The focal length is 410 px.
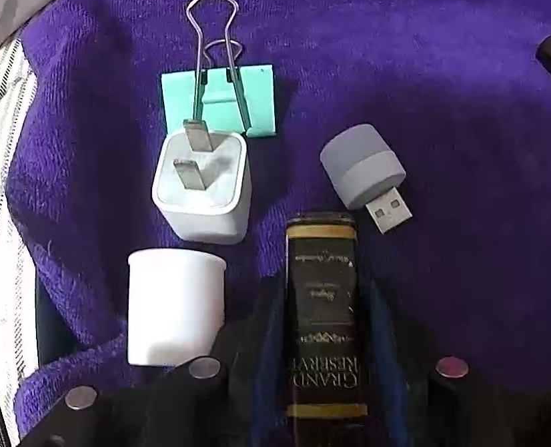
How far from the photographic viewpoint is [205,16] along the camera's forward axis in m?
0.16

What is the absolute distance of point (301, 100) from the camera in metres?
0.16

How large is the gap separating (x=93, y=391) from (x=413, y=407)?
0.06 meters

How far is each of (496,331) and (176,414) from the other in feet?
0.36

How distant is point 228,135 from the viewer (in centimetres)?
12.0

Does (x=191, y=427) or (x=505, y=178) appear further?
(x=505, y=178)

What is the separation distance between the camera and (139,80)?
0.15 meters

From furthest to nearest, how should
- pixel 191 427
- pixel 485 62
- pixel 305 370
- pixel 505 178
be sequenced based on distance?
1. pixel 485 62
2. pixel 505 178
3. pixel 305 370
4. pixel 191 427

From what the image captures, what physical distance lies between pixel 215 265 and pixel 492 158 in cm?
11.8

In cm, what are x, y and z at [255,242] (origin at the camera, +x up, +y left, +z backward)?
(-0.7, 0.7, -13.7)

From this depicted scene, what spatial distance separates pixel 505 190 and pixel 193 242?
4.73 inches

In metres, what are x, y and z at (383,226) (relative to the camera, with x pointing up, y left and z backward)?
(-0.001, -0.035, -0.129)

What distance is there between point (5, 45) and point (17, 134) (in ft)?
0.24

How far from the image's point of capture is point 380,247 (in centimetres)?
13.6

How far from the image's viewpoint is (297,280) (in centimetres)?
12.2

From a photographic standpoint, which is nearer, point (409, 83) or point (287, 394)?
point (287, 394)

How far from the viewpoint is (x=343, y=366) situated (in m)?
0.11

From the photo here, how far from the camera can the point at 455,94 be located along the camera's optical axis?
0.16 metres

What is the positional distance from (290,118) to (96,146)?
7.4cm

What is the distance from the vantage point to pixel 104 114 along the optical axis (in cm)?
13.9

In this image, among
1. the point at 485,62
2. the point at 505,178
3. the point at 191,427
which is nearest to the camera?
the point at 191,427

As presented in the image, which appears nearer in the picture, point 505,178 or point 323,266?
point 323,266

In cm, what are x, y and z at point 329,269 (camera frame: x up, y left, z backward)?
(-1.4, -1.6, -12.2)
